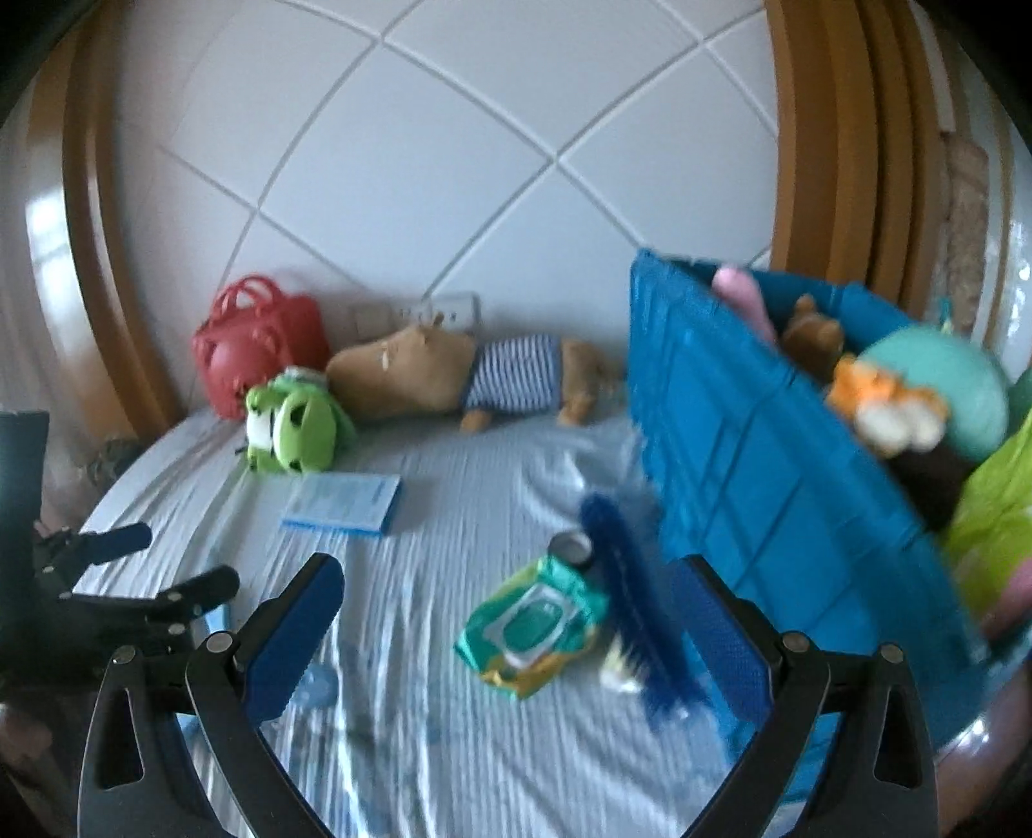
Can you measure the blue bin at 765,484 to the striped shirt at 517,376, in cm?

~47.0 cm

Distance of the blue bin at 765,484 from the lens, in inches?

~7.1 in

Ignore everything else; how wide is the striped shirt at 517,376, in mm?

~142 mm

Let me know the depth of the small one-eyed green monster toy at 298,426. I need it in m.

~0.528 m

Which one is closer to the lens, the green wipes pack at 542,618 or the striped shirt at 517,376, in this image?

The green wipes pack

